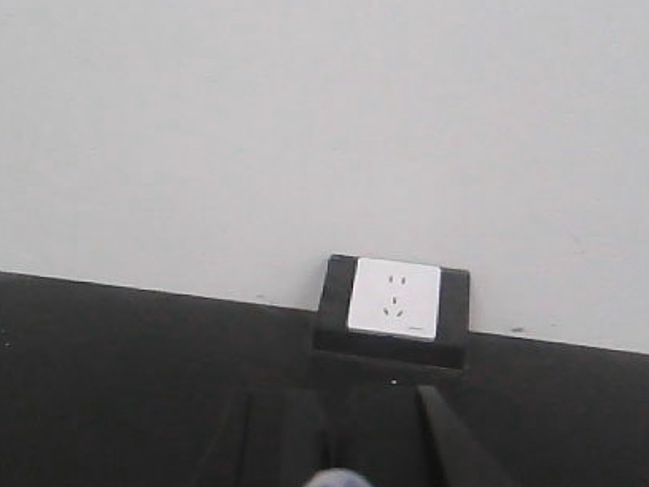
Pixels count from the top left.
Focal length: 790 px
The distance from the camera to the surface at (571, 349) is 81.3 centimeters.
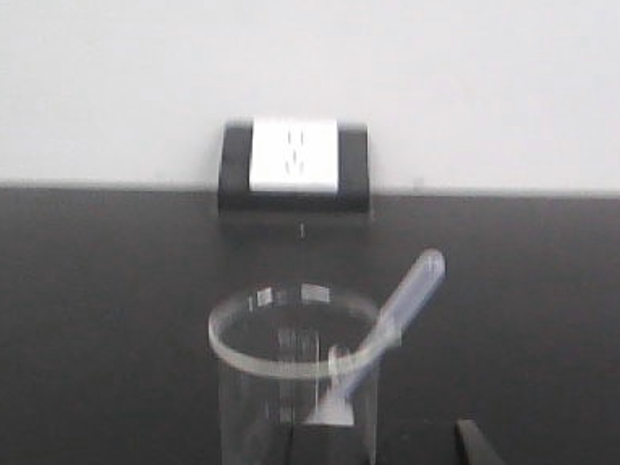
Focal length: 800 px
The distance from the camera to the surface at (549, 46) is 81.5 centimeters.
